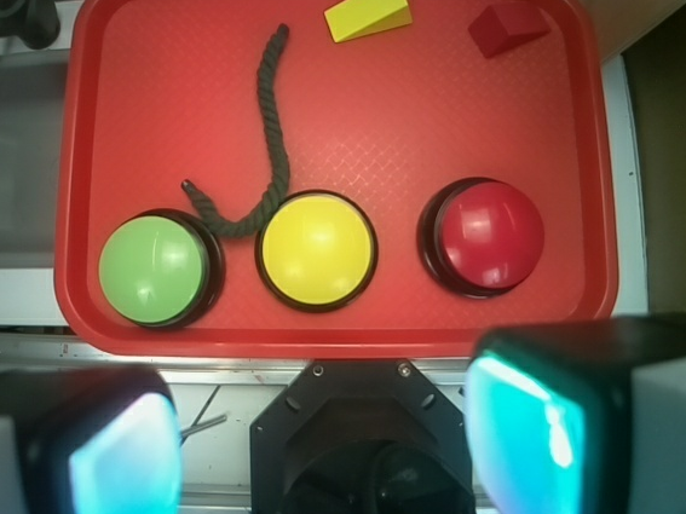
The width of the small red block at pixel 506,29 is 0.034 m.
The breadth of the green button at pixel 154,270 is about 0.066 m.
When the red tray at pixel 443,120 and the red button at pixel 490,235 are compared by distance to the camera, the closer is the red button.
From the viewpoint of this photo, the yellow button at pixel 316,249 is 0.251 m away.
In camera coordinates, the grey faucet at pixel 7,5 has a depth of 0.257 m.
